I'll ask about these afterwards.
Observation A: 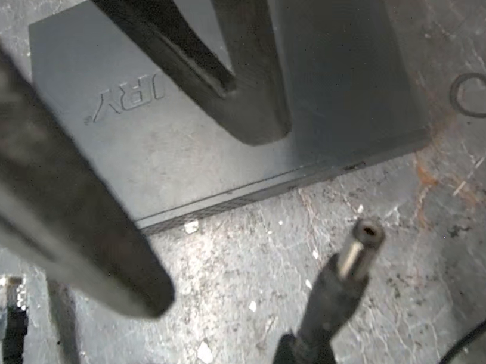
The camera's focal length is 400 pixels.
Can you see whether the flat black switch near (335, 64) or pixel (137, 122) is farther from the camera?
Pixel (137, 122).
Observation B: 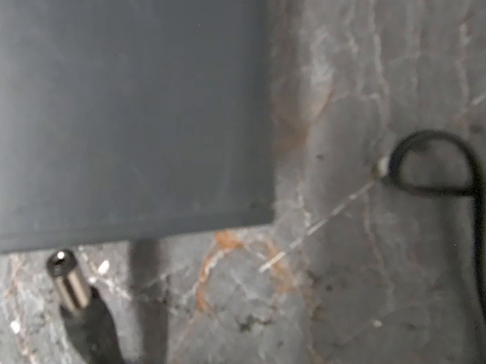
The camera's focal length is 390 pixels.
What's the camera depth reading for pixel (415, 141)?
Roughly 10.2cm.
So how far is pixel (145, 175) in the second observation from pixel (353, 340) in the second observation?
Roughly 7.3cm.
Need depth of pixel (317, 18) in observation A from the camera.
Roughly 14.8cm.
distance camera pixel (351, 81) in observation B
Roughly 9.5cm.
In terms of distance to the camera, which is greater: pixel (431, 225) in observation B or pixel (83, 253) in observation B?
Pixel (431, 225) in observation B.
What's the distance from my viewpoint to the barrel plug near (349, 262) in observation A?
Roughly 6.7cm.
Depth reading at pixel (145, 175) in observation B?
Roughly 6.0cm.
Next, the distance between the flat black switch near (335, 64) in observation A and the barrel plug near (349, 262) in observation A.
Roughly 9.5cm.
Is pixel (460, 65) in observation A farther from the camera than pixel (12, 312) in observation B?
Yes.
